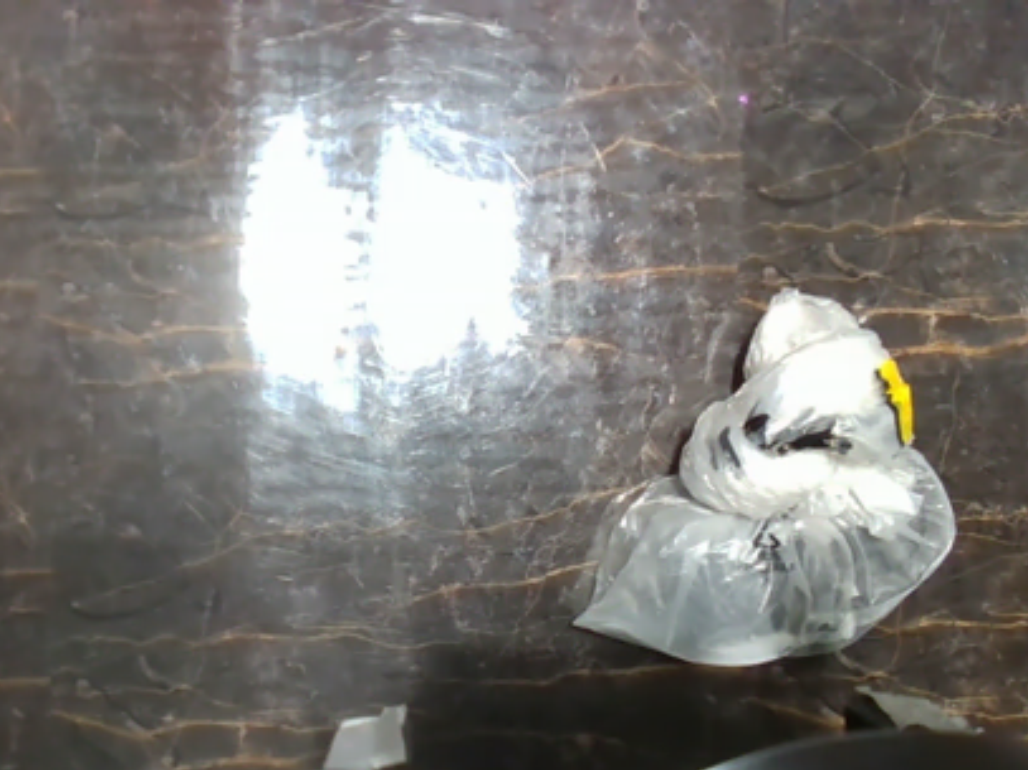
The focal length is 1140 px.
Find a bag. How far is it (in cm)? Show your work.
Location: (779, 493)
Edges: (683, 660), (900, 372)
Span in the image = √((900 - 683)² + (660 - 372)²) = 361 px
Real span ≈ 12.0 cm
Depth = focal length × real span / span in the image = 1140 × 12.0 / 361 = 37.9 cm
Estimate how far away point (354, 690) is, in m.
0.42
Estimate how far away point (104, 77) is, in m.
0.42
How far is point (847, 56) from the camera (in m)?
0.42
